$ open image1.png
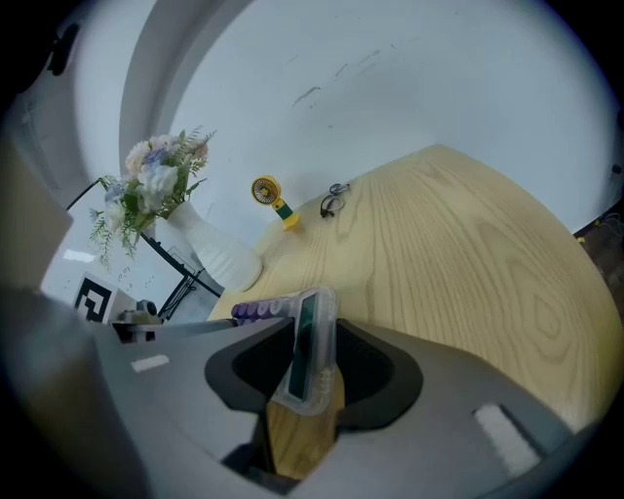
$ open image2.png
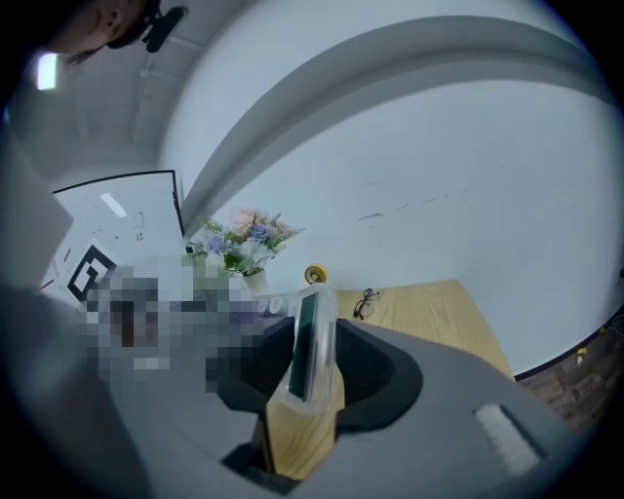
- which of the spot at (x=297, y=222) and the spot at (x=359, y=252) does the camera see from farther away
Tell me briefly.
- Probably the spot at (x=297, y=222).
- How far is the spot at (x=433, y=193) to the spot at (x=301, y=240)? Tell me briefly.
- Roughly 47.3 cm.
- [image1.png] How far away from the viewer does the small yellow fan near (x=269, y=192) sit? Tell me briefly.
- That's 34.6 cm.
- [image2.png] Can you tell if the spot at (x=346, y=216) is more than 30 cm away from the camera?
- yes
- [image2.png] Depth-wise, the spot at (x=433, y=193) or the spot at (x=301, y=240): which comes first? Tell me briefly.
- The spot at (x=433, y=193) is nearer.
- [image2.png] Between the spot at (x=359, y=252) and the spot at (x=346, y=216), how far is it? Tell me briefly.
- Looks like 12.8 cm.
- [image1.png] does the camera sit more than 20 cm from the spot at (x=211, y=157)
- yes
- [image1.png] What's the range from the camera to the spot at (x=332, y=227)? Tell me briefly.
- The depth is 25.1 cm.
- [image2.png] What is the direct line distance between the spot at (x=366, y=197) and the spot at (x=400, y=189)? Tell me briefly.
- Somewhere around 10.4 cm.
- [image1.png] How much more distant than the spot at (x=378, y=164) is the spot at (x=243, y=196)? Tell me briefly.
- Roughly 16.9 cm farther from the camera.
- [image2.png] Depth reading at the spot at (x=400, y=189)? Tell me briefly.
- The depth is 37.6 cm.
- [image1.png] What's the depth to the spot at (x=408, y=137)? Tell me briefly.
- The spot at (x=408, y=137) sits about 26.4 cm away.
